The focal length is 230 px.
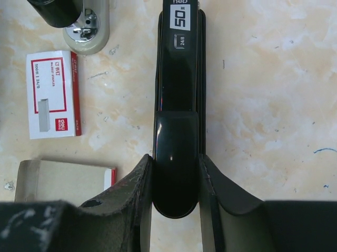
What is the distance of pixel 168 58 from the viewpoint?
0.461ft

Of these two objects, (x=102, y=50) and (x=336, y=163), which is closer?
(x=336, y=163)

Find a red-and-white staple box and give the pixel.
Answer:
[53,94]

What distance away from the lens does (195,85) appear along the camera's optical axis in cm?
13.9

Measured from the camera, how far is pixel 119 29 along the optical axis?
7.58 inches

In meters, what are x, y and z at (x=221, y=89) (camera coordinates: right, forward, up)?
(0.043, 0.179, 0.029)

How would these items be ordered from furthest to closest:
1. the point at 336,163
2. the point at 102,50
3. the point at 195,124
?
the point at 102,50, the point at 336,163, the point at 195,124

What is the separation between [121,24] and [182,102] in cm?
10.1

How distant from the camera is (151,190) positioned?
0.100m

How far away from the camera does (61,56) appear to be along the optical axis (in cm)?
18.4

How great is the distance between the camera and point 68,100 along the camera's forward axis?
0.604 feet

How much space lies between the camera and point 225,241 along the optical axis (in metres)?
0.057

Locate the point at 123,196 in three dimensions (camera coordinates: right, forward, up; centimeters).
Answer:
(-1.5, 8.1, -2.5)

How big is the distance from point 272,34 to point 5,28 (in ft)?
0.742

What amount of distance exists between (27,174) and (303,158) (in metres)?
0.221

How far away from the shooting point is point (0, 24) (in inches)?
8.19

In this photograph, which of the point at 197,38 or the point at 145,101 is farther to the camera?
the point at 145,101

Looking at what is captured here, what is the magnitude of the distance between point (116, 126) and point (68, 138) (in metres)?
0.042

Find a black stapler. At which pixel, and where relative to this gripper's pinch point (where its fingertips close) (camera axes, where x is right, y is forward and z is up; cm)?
[178, 105], offset (-0.1, -1.2, 3.4)
